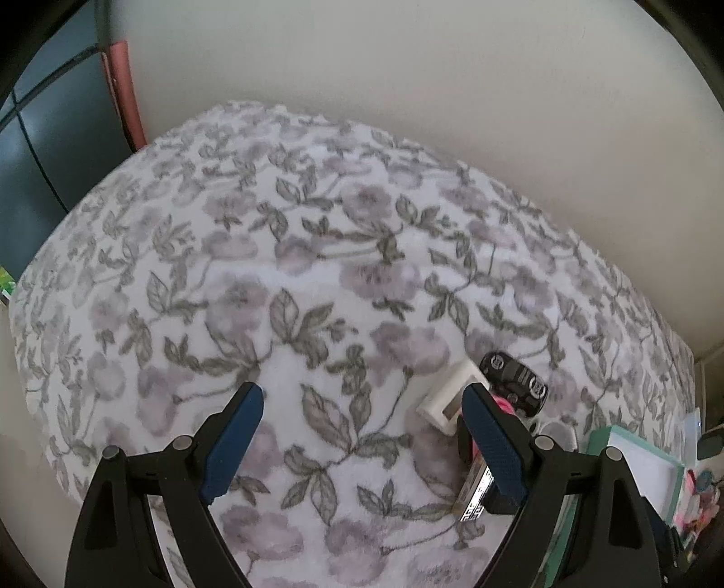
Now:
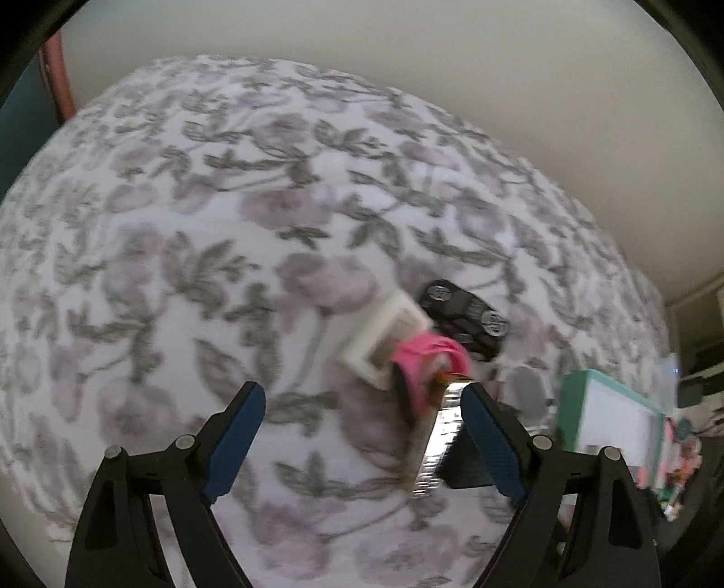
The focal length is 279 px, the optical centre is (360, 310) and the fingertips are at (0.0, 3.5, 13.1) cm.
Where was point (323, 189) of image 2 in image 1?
[409, 267]
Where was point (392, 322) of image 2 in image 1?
[463, 385]
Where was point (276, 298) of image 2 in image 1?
[370, 358]
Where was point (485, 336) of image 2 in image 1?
[529, 397]
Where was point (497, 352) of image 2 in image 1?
[538, 410]
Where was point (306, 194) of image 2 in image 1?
[395, 271]
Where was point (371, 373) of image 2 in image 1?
[441, 422]
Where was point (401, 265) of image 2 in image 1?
[469, 337]
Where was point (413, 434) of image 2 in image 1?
[469, 471]
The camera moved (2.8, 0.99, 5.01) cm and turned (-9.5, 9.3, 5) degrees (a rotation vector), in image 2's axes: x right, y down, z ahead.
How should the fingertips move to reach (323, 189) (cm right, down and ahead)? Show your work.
In image 1: (409, 267)
Lens distortion: too large to triangulate
Estimated depth ≈ 20.0 cm
Right of the camera ≈ -2.9 cm
Down from the camera ≈ -9.4 cm
Offset = (right, down, depth) − fingertips = (-2.9, -9.4, 20.0) − (0.0, 3.5, 13.1) = (-2.9, -12.9, 6.9) cm
Would closing now pinch that exact spot? no
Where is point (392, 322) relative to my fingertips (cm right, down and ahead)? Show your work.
In image 1: (463, 385)
Lens distortion: too large to triangulate
Estimated depth ≈ 15.1 cm
Right of the camera = (x − centre x) × depth / focal length = (392 − 360) × 15.1 / 279 = 1.7 cm
Down from the camera = (y − centre y) × depth / focal length = (322 − 310) × 15.1 / 279 = 0.6 cm
Offset = (right, down, depth) − fingertips = (1.7, 0.6, 15.1) − (0.0, 3.5, 13.1) = (1.7, -2.9, 2.0) cm
Would closing now pinch that exact spot? no
